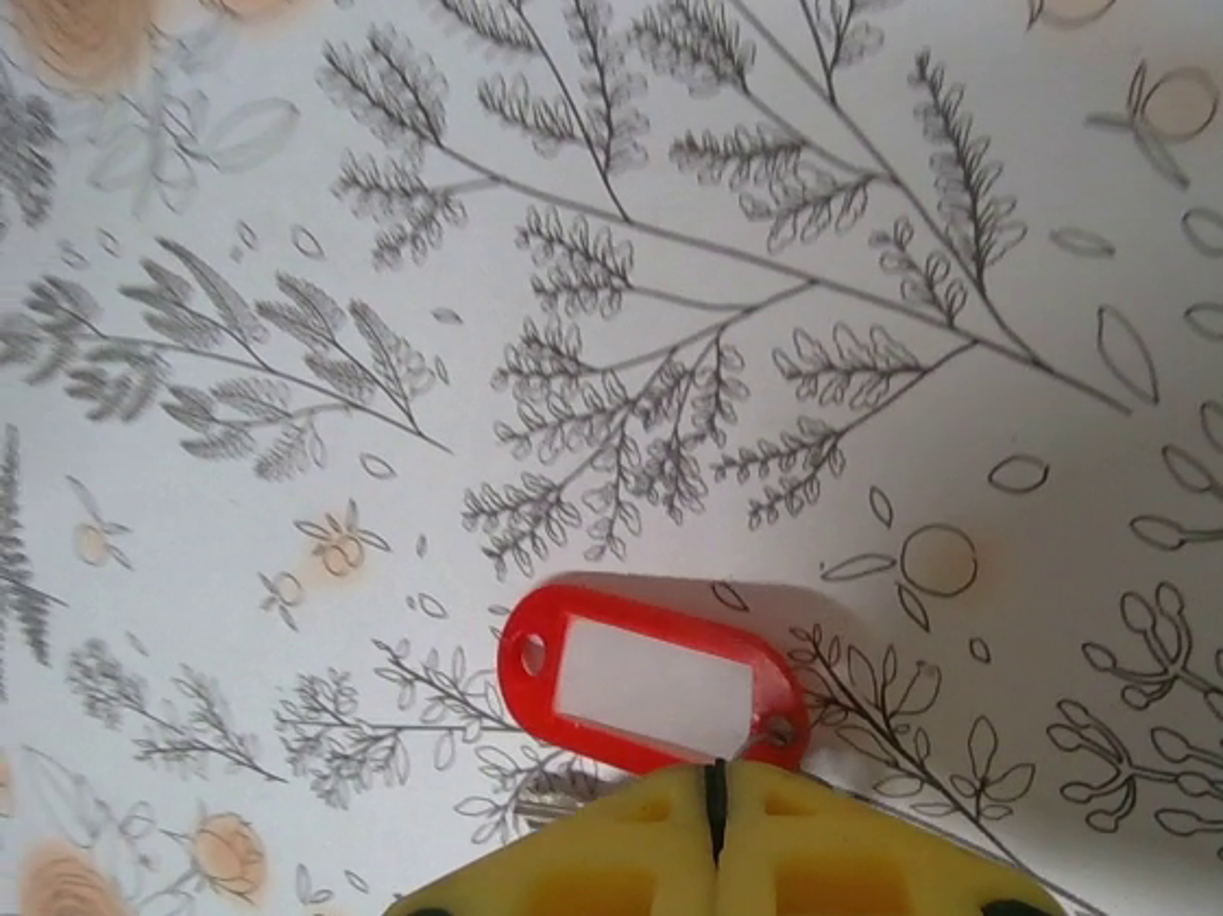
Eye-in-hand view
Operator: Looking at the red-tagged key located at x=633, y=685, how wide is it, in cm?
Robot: 2.3 cm
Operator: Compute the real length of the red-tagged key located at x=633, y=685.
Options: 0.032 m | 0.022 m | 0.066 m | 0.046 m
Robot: 0.046 m
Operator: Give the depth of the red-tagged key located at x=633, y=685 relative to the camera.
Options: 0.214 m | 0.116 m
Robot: 0.116 m
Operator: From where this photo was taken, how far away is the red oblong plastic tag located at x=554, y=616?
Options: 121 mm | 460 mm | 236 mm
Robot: 121 mm
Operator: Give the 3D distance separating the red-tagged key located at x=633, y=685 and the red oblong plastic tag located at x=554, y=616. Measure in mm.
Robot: 15 mm
